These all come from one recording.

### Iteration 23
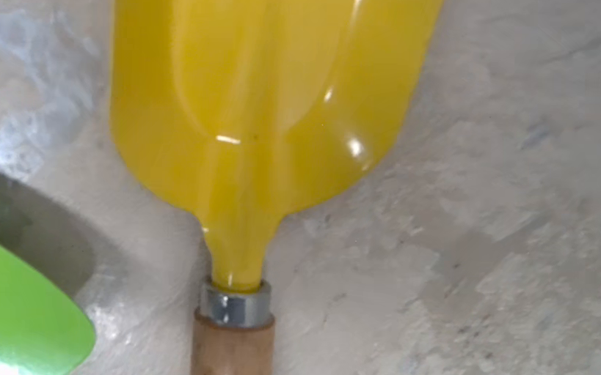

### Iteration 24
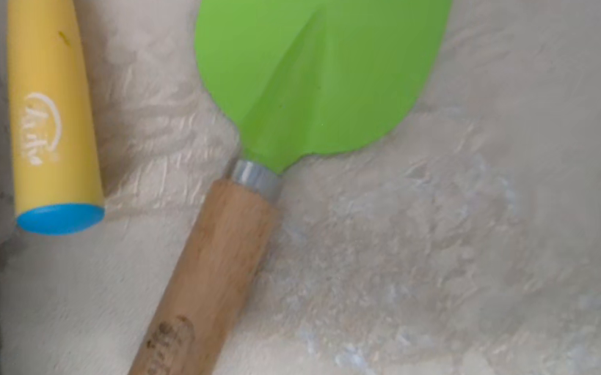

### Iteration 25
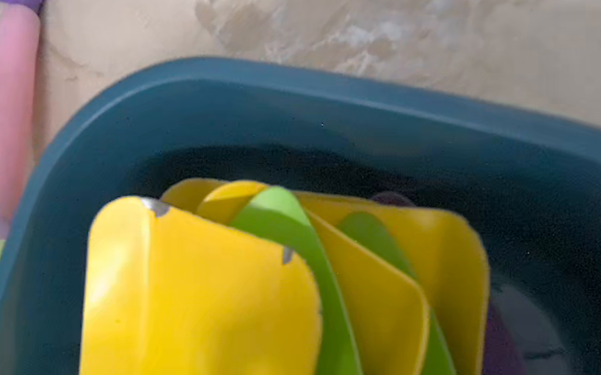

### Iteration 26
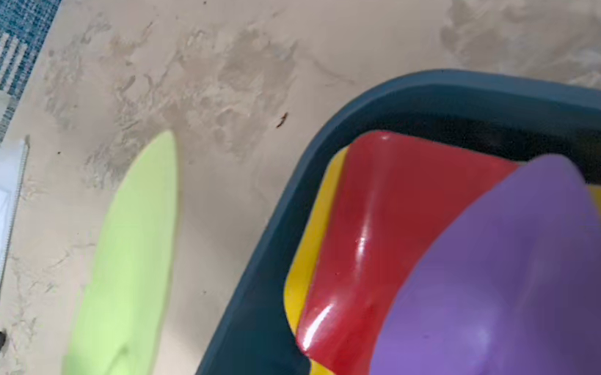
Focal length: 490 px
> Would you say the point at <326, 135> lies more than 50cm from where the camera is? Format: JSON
{"result": false}
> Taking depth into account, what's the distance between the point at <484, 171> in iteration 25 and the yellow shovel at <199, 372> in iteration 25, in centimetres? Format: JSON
{"result_cm": 8}
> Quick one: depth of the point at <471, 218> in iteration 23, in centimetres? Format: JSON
{"result_cm": 16}
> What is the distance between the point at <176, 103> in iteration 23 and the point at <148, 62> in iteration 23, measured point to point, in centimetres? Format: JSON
{"result_cm": 1}
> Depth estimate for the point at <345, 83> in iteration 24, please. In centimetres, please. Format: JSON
{"result_cm": 16}
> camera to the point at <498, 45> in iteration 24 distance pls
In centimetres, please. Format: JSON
{"result_cm": 17}
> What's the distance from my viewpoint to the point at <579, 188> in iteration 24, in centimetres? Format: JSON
{"result_cm": 17}
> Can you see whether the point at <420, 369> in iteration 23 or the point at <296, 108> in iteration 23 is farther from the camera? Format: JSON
{"result": "point at <420, 369> in iteration 23"}
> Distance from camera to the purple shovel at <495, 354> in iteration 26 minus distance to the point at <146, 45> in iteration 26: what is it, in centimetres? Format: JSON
{"result_cm": -29}
